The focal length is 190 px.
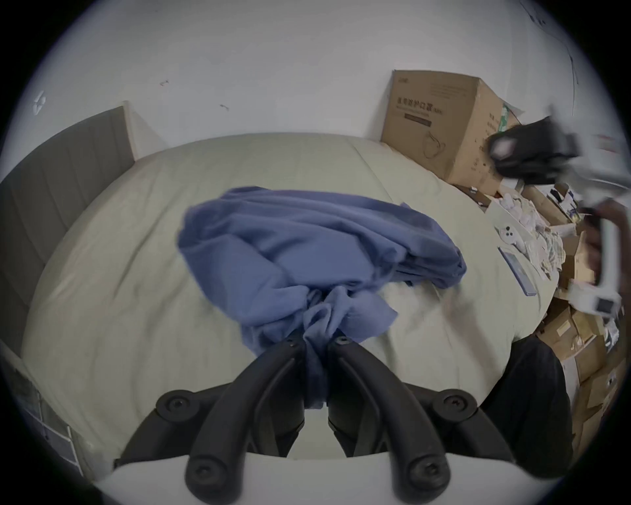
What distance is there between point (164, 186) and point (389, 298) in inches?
22.27

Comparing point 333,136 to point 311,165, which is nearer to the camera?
point 311,165

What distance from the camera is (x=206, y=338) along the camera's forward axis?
0.157 m

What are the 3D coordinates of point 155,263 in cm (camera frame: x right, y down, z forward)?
(-23.4, 1.5, 20.9)

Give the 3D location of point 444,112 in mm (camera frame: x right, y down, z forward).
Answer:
(546, -595, 515)

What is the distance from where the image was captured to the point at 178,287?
0.626ft

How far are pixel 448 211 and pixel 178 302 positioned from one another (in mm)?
596

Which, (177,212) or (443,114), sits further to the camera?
(443,114)

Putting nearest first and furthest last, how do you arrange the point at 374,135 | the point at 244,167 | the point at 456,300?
the point at 456,300
the point at 244,167
the point at 374,135

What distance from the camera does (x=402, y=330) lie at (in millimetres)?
185

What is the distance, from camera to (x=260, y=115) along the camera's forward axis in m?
0.774

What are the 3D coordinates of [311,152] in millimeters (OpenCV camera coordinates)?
(-13, -346, 584)

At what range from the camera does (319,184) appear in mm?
401

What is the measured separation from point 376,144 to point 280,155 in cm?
62.4

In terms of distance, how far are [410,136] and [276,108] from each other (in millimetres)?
707

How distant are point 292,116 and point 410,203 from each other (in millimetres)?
818

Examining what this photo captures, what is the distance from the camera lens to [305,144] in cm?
66.7

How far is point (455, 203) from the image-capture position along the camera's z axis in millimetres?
470

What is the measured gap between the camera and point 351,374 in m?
0.067

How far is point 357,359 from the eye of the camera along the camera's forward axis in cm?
7.3

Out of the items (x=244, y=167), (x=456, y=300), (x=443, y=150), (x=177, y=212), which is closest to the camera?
(x=456, y=300)

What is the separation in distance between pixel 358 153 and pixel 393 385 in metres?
0.752

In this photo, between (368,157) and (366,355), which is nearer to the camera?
(366,355)
